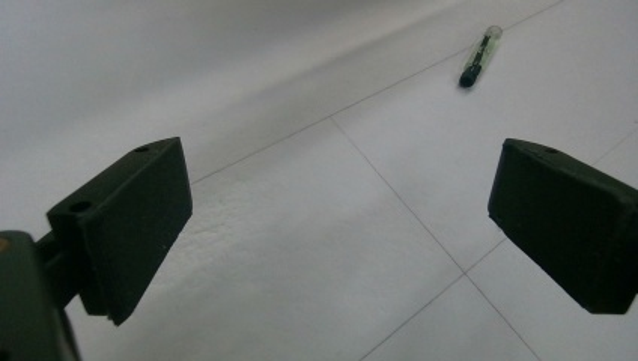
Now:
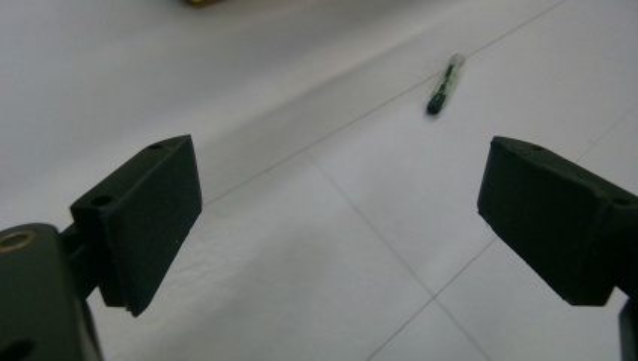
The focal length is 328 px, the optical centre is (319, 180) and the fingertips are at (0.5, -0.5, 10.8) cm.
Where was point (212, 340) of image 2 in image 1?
[229, 303]
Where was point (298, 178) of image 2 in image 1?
[323, 145]
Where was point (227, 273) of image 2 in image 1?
[247, 236]
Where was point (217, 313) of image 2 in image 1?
[235, 276]
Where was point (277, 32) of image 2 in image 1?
out of view
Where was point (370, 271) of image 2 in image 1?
[398, 243]
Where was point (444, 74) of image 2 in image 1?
[478, 46]
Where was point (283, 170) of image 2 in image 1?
[307, 136]
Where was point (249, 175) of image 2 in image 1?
[270, 139]
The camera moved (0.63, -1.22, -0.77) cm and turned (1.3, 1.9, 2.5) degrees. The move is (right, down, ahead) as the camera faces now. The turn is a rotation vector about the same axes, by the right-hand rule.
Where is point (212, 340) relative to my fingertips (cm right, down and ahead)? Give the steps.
Match in image 1: (229, 303)
Lens distortion: small
Corrected for the turn = (229, 303) rotated by (-1.3, -1.9, -2.5) degrees = (222, 317)
Shift in y = 317 − 340 = -23 px
Pixels from centre = 317 − 180 = 137 px
Depth = (focal length × move down − pixels from centre × move ahead) / shift = (328 × (-1.22) − 137 × (-0.77)) / (-23) = (-400.16 − (-105.49)) / (-23) = -294.67 / (-23) = 12.8 cm
Right of the camera = (x − centre x) × depth / focal length = (212 − 319) × 12.8 / 328 = -4.2 cm
Down from the camera = (y − centre y) × depth / focal length = (340 − 180) × 12.8 / 328 = 6.2 cm
Offset = (right, down, depth) − fingertips = (-4.2, 6.2, 12.8) − (0.5, -0.5, 10.8) = (-4.7, 6.7, 2.0) cm
If I closed now, would that point be between the fingertips? no
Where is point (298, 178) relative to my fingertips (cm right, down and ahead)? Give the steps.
Match in image 1: (323, 145)
Lens distortion: small
Corrected for the turn = (323, 145) rotated by (-1.3, -1.9, -2.5) degrees = (311, 153)
Shift in y = 153 − 178 = -25 px
Pixels from centre = 153 − 180 = -27 px
Depth = (focal length × move down − pixels from centre × move ahead) / shift = (328 × (-1.22) − (-27) × (-0.77)) / (-25) = (-400.16 − 20.79) / (-25) = -420.95 / (-25) = 16.8 cm
Right of the camera = (x − centre x) × depth / focal length = (298 − 319) × 16.8 / 328 = -1.1 cm
Down from the camera = (y − centre y) × depth / focal length = (178 − 180) × 16.8 / 328 = -0.1 cm
Offset = (right, down, depth) − fingertips = (-1.1, -0.1, 16.8) − (0.5, -0.5, 10.8) = (-1.6, 0.4, 6.0) cm
If I closed now, would that point be between the fingertips? no
